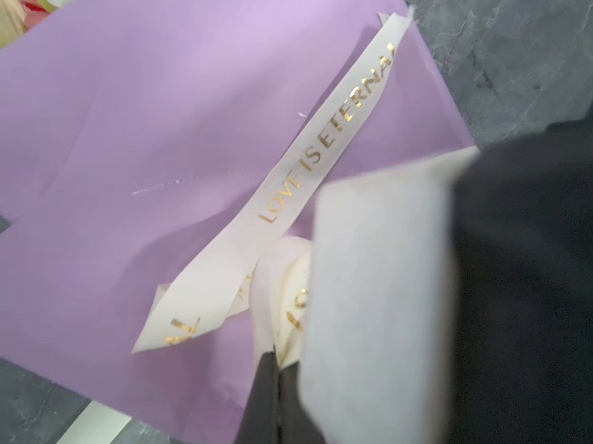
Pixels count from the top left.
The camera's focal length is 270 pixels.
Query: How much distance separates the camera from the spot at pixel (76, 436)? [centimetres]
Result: about 16.1 cm
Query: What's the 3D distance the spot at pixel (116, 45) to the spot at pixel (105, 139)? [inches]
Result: about 1.9 in
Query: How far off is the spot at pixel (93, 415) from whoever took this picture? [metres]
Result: about 0.162 m
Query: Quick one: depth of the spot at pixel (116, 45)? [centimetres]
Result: about 13.6 cm
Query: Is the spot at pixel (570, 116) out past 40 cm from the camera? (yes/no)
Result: no
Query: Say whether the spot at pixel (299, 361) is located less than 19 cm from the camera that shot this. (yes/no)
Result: yes
